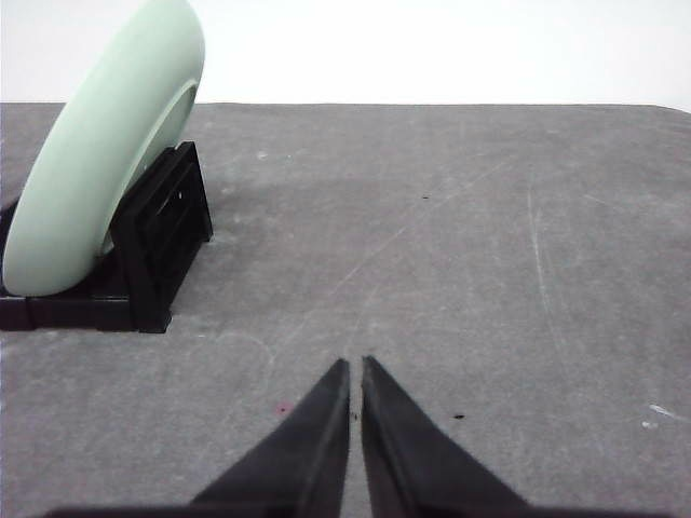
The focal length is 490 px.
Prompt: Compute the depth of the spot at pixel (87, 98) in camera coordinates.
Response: Close to 8.2 in.

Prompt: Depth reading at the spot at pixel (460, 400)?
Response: It's 10.0 in away.

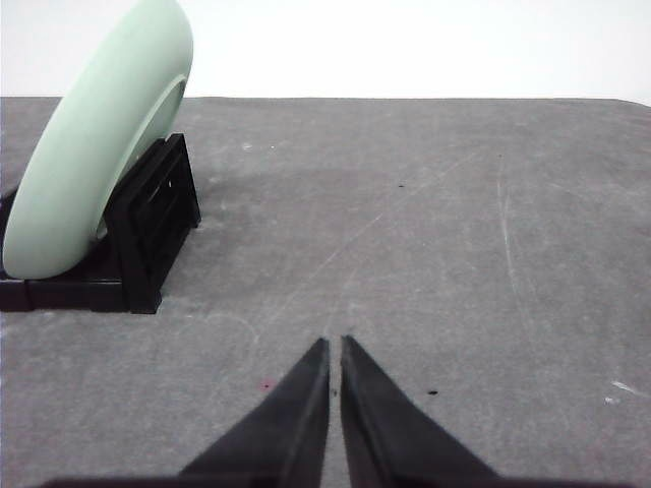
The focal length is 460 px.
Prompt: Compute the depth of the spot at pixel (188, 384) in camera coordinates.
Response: Close to 9.9 in.

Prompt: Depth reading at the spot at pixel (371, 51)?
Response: It's 25.6 in away.

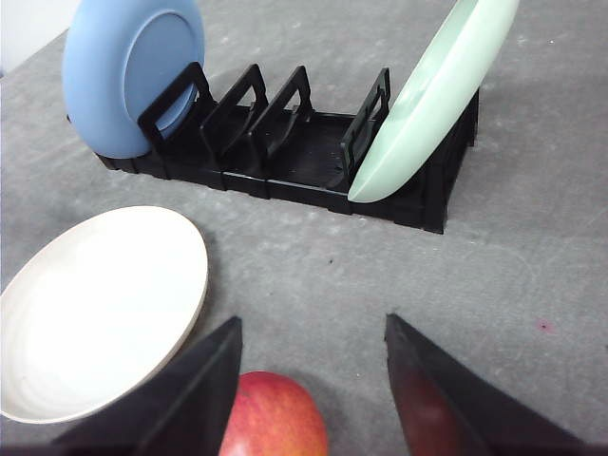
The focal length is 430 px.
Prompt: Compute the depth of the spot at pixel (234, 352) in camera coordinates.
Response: Close to 4.3 in.

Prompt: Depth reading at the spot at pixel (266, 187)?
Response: It's 16.1 in away.

